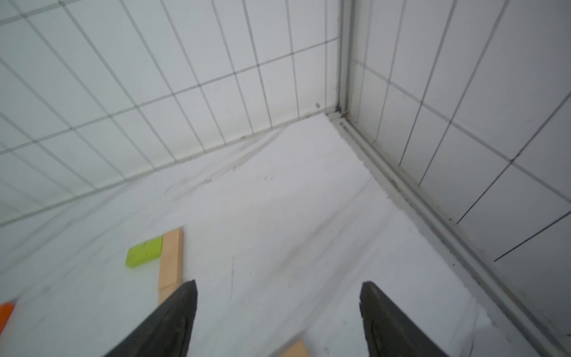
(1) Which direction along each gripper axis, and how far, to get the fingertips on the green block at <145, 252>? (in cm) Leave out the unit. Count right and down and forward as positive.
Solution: (-21.9, 16.1, 18.0)
